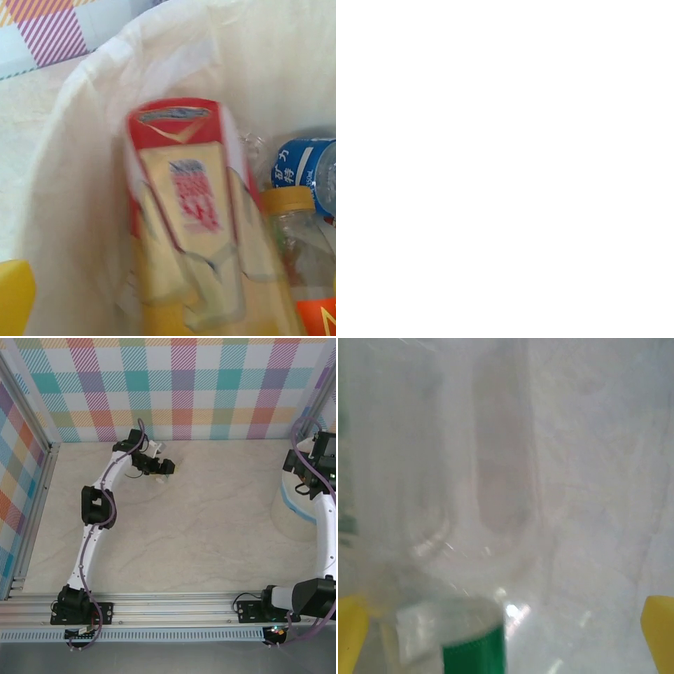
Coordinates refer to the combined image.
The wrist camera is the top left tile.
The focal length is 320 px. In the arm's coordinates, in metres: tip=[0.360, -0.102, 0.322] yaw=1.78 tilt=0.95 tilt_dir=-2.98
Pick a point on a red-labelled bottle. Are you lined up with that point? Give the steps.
Red-labelled bottle: pixel (317, 315)
Where the gripper would land if lowered vertically: (167, 312)
Gap right in the image: about 0.086 m
Gap up in the image: about -0.009 m
Image right, in the arm's axes = (cos(yaw), sin(yaw)) = (cos(1.78), sin(1.78)) = (-0.208, 0.978)
Image up, in the arm's axes = (-sin(yaw), cos(yaw)) = (-0.978, -0.208)
Move = gap right * image right + gap up * image up = 0.086 * (-0.208, 0.978) + (-0.009) * (-0.978, -0.208) = (-0.009, 0.086) m
New position = tip + move = (0.360, -0.102) + (-0.009, 0.086) = (0.351, -0.016) m
Length of the move = sqrt((-0.009)^2 + 0.086^2) = 0.086 m
Lined up (within 0.02 m)? 0.086 >= 0.02, so no
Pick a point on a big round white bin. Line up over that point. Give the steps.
Big round white bin: pixel (310, 35)
Where the gripper would land if lowered vertically: (167, 312)
Gap right in the image: about 0.076 m
Gap up in the image: about 0.132 m
Image right, in the arm's axes = (cos(yaw), sin(yaw)) = (cos(1.78), sin(1.78)) = (-0.208, 0.978)
Image up, in the arm's axes = (-sin(yaw), cos(yaw)) = (-0.978, -0.208)
Move = gap right * image right + gap up * image up = 0.076 * (-0.208, 0.978) + 0.132 * (-0.978, -0.208) = (-0.145, 0.047) m
New position = tip + move = (0.360, -0.102) + (-0.145, 0.047) = (0.215, -0.055) m
Length of the move = sqrt((-0.145)^2 + 0.047^2) = 0.152 m
Lined up to begin with (within 0.02 m)? 0.152 >= 0.02, so no
